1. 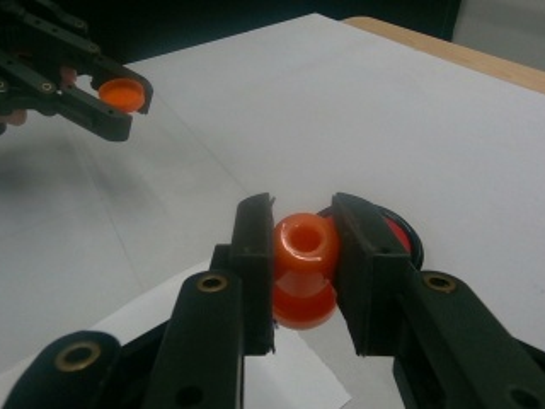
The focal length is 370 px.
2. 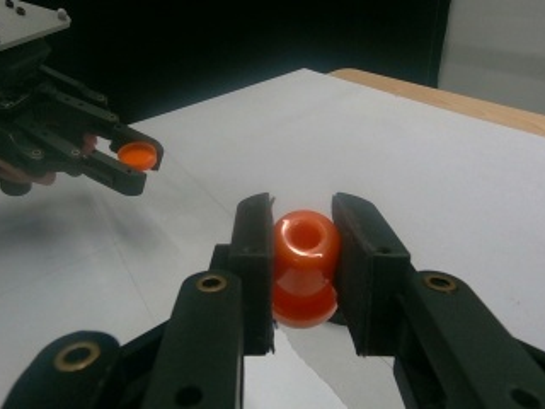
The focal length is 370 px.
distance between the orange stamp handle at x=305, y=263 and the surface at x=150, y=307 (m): 0.19
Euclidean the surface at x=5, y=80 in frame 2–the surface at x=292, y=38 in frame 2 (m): 0.76
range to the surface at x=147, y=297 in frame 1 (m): 0.20
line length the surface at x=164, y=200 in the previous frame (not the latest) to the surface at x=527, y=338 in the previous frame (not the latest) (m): 0.23
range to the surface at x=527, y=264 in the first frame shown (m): 0.21
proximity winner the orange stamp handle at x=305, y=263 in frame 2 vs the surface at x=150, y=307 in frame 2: orange stamp handle at x=305, y=263 in frame 2
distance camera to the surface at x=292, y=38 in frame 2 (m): 0.88
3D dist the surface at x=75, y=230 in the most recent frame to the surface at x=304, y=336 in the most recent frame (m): 0.23
